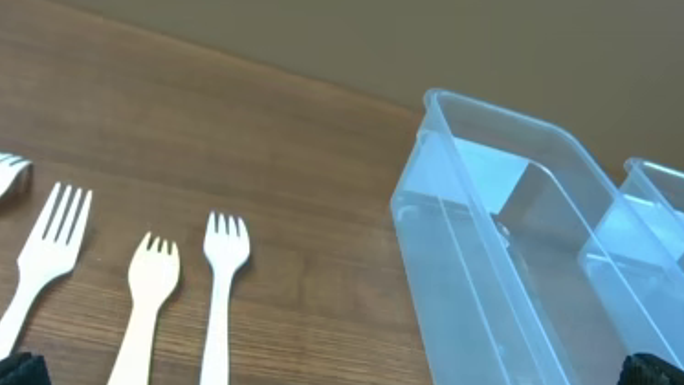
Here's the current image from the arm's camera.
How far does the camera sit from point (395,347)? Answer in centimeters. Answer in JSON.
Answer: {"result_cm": 35.2}
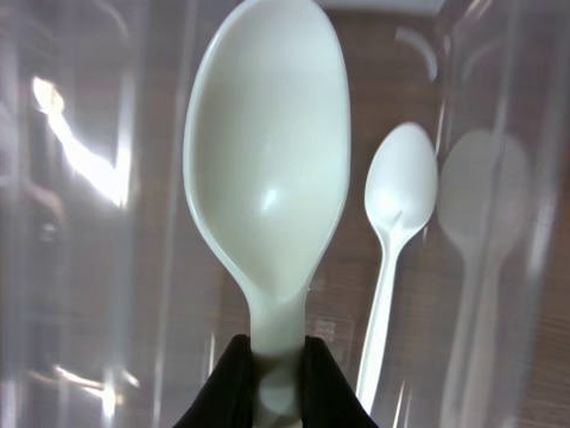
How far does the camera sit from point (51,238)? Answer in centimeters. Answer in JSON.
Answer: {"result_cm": 24.3}
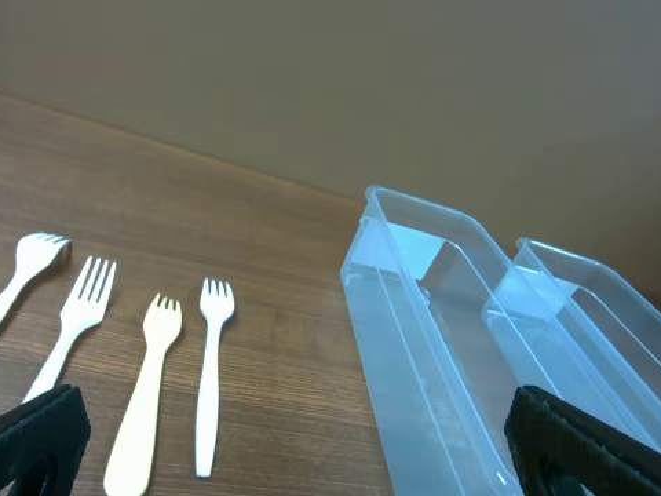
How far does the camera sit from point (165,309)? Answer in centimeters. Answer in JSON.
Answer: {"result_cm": 33.0}
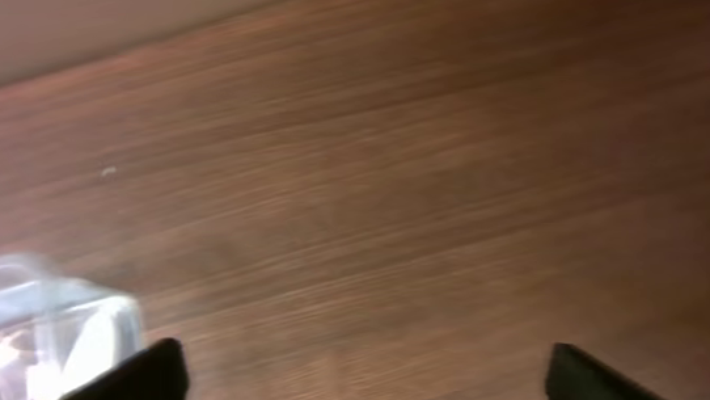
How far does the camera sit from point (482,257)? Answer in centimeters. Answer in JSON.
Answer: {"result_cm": 30.0}
